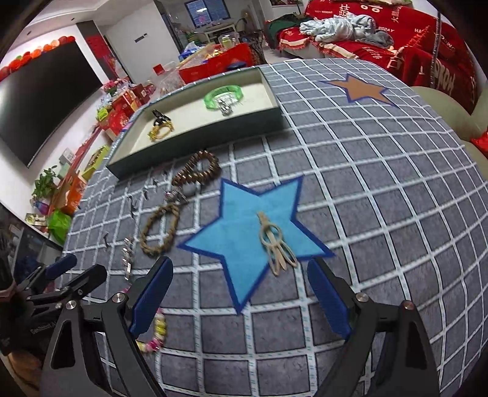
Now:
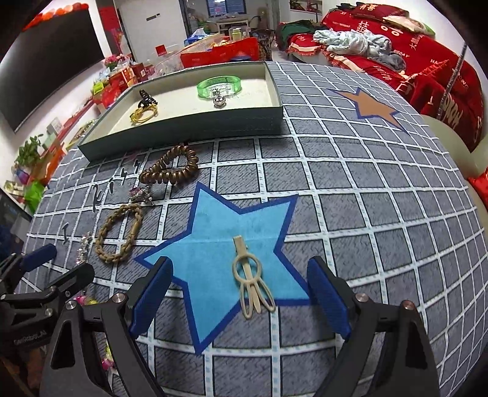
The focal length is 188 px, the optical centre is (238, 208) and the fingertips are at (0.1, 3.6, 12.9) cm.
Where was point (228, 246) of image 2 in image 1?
[254, 222]
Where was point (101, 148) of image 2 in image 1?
[128, 165]
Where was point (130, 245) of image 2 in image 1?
[172, 237]
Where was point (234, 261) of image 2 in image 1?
[260, 231]
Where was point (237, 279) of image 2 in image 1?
[264, 244]
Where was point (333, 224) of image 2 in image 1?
[335, 193]
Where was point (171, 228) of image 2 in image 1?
[205, 216]
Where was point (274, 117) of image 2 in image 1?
[275, 115]
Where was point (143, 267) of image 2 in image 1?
[186, 252]
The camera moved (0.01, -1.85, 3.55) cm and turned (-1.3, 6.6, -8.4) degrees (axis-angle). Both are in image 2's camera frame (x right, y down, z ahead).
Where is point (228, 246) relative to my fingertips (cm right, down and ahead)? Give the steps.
In image 1: (254, 222)
Lens distortion: small
Corrected for the turn = (254, 222) rotated by (1.3, -6.6, 8.4) degrees = (230, 218)
Shift in y = 218 - 246 = -28 px
Pixels from centre = 218 - 208 = 10 px
Depth = (focal length · move down - pixels from centre · move ahead) / shift = (188 · (-1.85) - 10 · 3.55) / (-28) = (-347.8 - 35.5) / (-28) = -383.3 / (-28) = 13.7 cm
Right of the camera = (x - centre x) · depth / focal length = (228 - 238) · 13.7 / 188 = -0.7 cm
Down from the camera = (y - centre y) · depth / focal length = (246 - 208) · 13.7 / 188 = 2.8 cm
From the fingertips = (right, down, depth) - fingertips = (-0.7, 2.8, 13.7) - (0.1, 3.6, 12.9) = (-0.8, -0.8, 0.8) cm
Would the fingertips close on that exact spot? maybe
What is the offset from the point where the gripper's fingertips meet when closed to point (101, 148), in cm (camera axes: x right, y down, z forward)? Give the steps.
In image 1: (128, 165)
Lens distortion: too large to triangulate
Depth ≈ 20.0 cm
Right of the camera ≈ -19.2 cm
Down from the camera ≈ -8.3 cm
From the fingertips = (right, down, depth) - fingertips = (-19.2, -8.3, 20.0) - (0.1, 3.6, 12.9) = (-19.3, -11.9, 7.1) cm
Would the fingertips close on that exact spot? no
